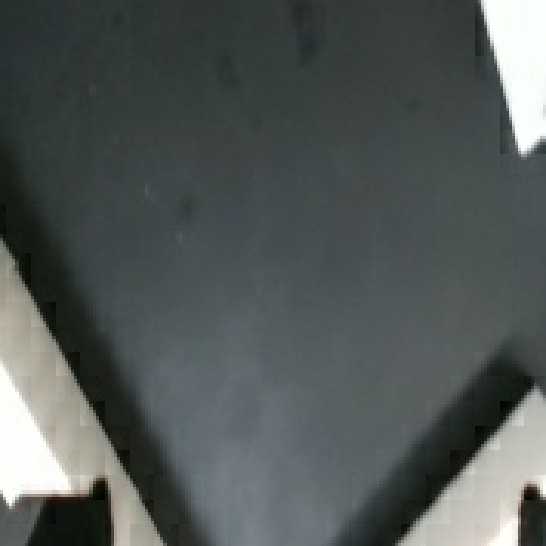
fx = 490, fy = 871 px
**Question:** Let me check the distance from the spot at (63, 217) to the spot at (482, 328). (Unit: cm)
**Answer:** A string stretched from the spot at (63, 217) to the spot at (482, 328) would measure 17.1 centimetres.

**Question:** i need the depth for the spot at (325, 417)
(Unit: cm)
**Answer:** The depth of the spot at (325, 417) is 20.8 centimetres.

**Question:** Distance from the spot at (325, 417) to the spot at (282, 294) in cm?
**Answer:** The straight-line distance between the spot at (282, 294) and the spot at (325, 417) is 3.7 centimetres.

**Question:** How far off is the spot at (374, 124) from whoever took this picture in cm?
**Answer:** Measured from the camera, the spot at (374, 124) is 18.7 centimetres away.

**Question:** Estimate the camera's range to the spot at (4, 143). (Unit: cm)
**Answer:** The distance from the camera to the spot at (4, 143) is 18.5 centimetres.

